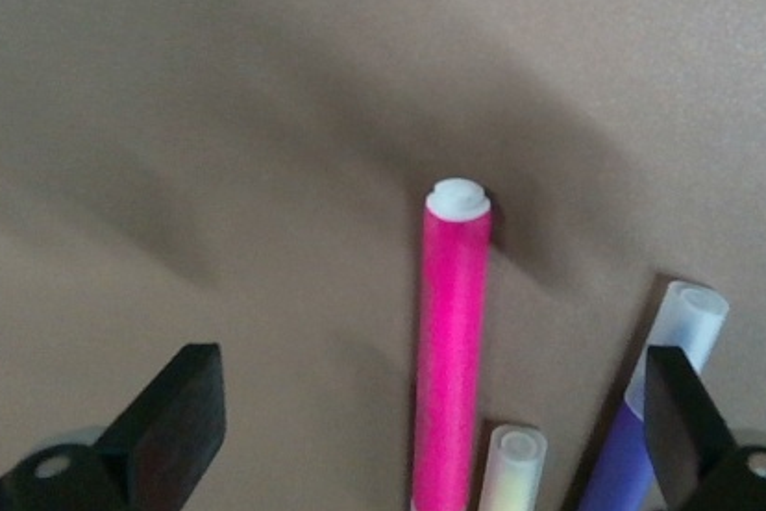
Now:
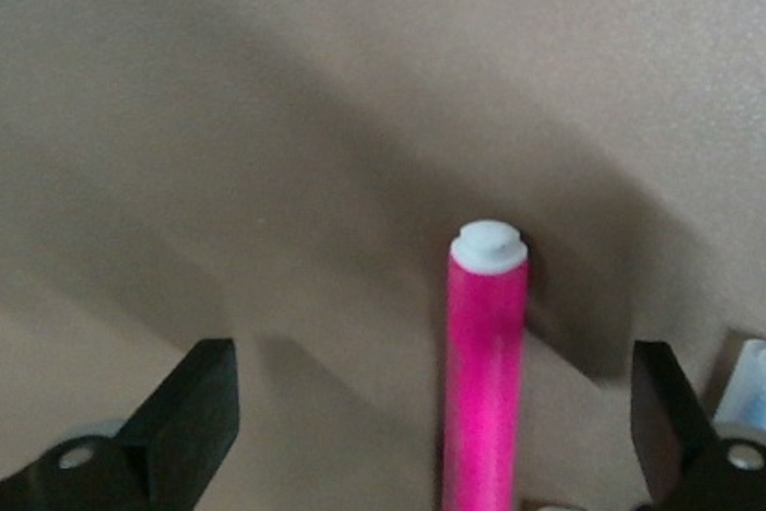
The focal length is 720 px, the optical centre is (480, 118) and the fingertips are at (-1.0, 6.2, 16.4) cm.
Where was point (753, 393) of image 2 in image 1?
[675, 324]
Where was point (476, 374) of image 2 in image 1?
[446, 316]
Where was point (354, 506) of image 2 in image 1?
[336, 419]
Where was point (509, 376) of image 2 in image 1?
[474, 317]
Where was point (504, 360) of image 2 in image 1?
[470, 302]
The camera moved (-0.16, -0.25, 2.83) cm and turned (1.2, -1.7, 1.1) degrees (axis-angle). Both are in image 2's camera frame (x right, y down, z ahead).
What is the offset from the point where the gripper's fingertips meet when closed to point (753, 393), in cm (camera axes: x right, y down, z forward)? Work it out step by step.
Match in image 1: (675, 324)
Lens distortion: small
With the camera's turn undone = (675, 324) rotated by (-1.2, 1.7, -1.1) degrees = (704, 338)
Disparity in y = 338 − 393 = -55 px
Pixels from centre = 338 − 118 = 220 px
Depth = (focal length × move down − pixels from centre × move ahead) / disparity = (720 × (-0.25) − 220 × 2.83) / (-55) = (-180 − 622.6) / (-55) = -802.6 / (-55) = 14.6 cm
Right of the camera = (x − centre x) × depth / focal length = (753 − 480) × 14.6 / 720 = 5.5 cm
Down from the camera = (y − centre y) × depth / focal length = (393 − 118) × 14.6 / 720 = 5.6 cm
Offset = (right, down, depth) − fingertips = (5.5, 5.6, 14.6) − (-1.0, 6.2, 16.4) = (6.5, -0.6, -1.8) cm
Is that point where the fingertips would close? no
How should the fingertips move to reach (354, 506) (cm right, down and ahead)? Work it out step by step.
Match in image 1: (336, 419)
Lens distortion: small
With the camera's turn undone = (336, 419) rotated by (-1.2, 1.7, -1.1) degrees = (363, 438)
Disparity in y = 438 − 506 = -68 px
Pixels from centre = 438 − 118 = 320 px
Depth = (focal length × move down − pixels from centre × move ahead) / disparity = (720 × (-0.25) − 320 × 2.83) / (-68) = (-180 − 905.6) / (-68) = -1085.6 / (-68) = 16.0 cm
Right of the camera = (x − centre x) × depth / focal length = (354 − 480) × 16.0 / 720 = -2.8 cm
Down from the camera = (y − centre y) × depth / focal length = (506 − 118) × 16.0 / 720 = 8.6 cm
Offset = (right, down, depth) − fingertips = (-2.8, 8.6, 16.0) − (-1.0, 6.2, 16.4) = (-1.8, 2.4, -0.4) cm
Is that point where the fingertips would close? no
